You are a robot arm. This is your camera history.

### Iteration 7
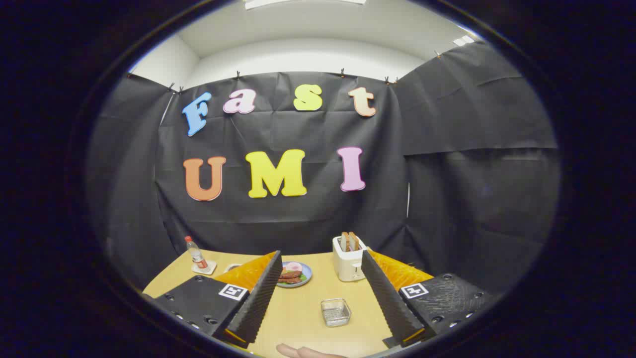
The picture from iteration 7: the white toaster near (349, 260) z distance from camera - 0.519 m

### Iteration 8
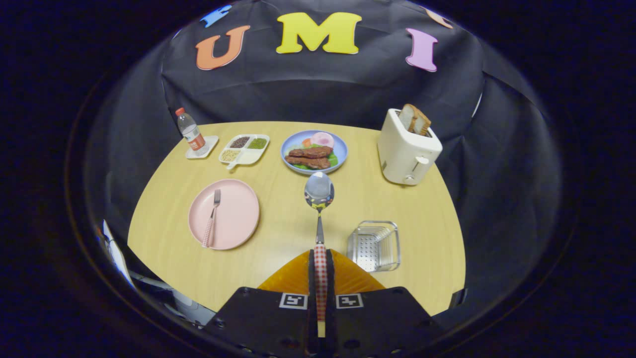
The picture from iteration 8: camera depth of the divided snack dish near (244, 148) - 0.480 m
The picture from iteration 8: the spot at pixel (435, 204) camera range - 0.393 m
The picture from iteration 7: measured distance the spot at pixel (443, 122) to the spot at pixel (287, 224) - 1.132 m
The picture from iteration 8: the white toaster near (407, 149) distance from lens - 0.331 m
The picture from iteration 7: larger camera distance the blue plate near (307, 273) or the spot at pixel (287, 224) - the spot at pixel (287, 224)
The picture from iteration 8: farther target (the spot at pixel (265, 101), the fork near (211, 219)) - the spot at pixel (265, 101)
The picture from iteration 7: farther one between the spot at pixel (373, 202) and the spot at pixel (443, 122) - the spot at pixel (373, 202)
